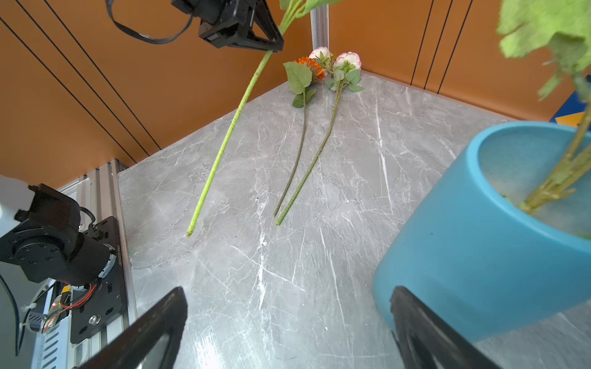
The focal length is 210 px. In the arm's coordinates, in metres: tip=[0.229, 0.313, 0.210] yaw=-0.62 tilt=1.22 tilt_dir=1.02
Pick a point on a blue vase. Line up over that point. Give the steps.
Blue vase: at (497, 269)
Where the gripper would land: (316, 348)
Offset right in the picture ≈ 0.098 m
Offset up in the picture ≈ 0.009 m
Picture right, in the arm's axes = (cos(yaw), sin(yaw)) = (cos(-0.62), sin(-0.62)) = (0.814, -0.581)
Picture up, in the arm's axes = (-sin(yaw), cos(yaw)) = (0.581, 0.814)
Move = offset right · picture right + offset up · picture up = 0.098 · (0.814, -0.581) + 0.009 · (0.581, 0.814) = (0.085, -0.050) m
New position = tip + move = (0.229, 0.313) + (0.085, -0.050) = (0.314, 0.263) m
Distance to move = √(0.085² + (-0.050)²) = 0.099 m
Lined up already (within 0.02 m)? 0.099 ≥ 0.02, so no
